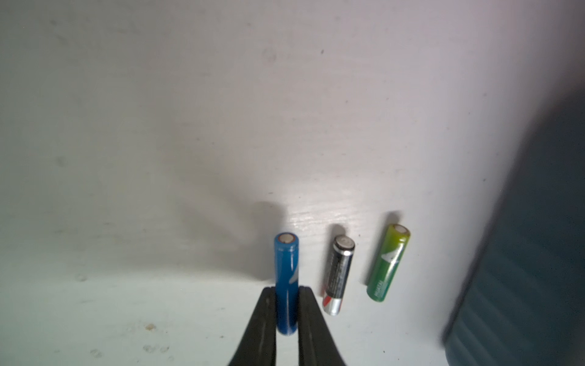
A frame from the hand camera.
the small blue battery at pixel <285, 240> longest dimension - 4.5 cm
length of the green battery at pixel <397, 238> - 4.4 cm
